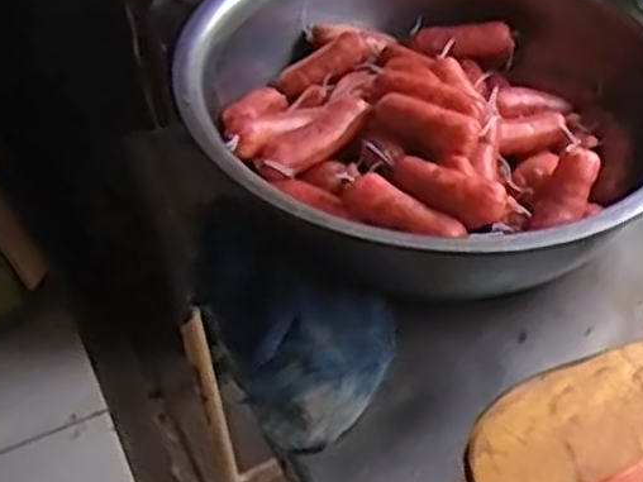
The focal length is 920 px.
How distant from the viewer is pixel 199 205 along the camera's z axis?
73.2 cm

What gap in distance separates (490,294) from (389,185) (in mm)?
123

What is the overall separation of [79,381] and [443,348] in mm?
909

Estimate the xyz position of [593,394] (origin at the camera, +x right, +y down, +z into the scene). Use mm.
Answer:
(146, 83, 482)

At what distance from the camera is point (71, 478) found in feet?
4.444

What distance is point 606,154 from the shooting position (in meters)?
0.702

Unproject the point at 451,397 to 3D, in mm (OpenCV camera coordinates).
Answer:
(86, 103, 604)

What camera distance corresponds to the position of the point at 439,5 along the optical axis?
0.815m

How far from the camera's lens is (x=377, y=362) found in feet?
2.025

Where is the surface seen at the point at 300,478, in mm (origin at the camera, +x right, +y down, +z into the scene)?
(-10, 143, 577)

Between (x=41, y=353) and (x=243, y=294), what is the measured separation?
0.895m

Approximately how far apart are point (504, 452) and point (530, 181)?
213mm

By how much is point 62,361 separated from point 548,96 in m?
0.966

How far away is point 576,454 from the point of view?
1.500 ft

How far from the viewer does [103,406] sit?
1.408 metres

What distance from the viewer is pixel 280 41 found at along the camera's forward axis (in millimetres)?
767

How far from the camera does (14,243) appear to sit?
1.425m
